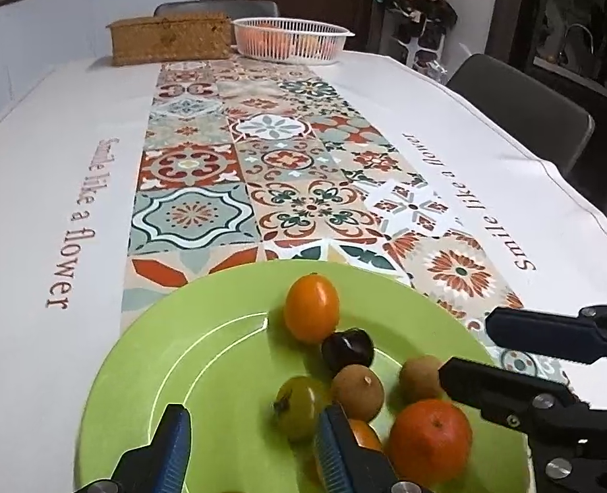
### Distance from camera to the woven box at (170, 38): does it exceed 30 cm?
yes

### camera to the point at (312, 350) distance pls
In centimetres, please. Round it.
22

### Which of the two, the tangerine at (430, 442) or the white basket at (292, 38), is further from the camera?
white basket

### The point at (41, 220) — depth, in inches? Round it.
12

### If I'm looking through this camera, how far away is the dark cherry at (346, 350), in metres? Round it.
0.20

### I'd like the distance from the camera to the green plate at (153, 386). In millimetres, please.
178

